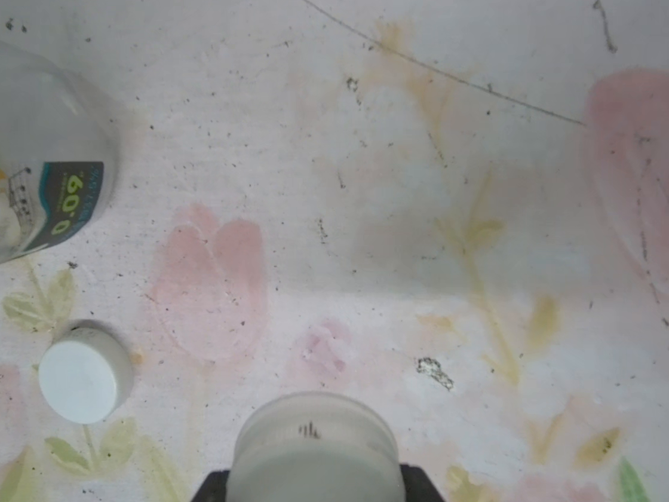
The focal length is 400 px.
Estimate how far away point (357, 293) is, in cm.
17.0
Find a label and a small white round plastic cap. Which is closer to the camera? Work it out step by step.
Label: at (67, 187), depth: about 14.1 cm
Small white round plastic cap: at (314, 489), depth: about 8.2 cm
Compare the depths: 8.2 < 14.1
Closer to the camera: small white round plastic cap
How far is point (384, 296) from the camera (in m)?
0.169
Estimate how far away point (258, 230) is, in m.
0.170
